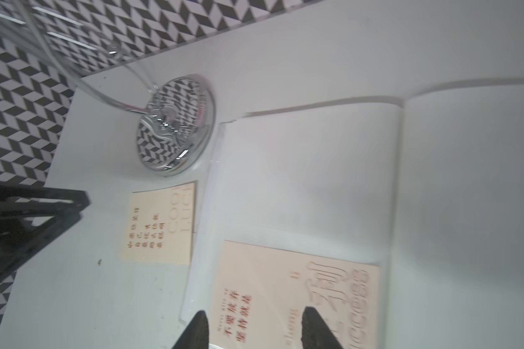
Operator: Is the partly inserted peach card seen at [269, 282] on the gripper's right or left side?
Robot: right
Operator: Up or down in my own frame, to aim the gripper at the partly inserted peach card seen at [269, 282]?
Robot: down
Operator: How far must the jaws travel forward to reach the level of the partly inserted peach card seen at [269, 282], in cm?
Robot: about 9.2 centimeters
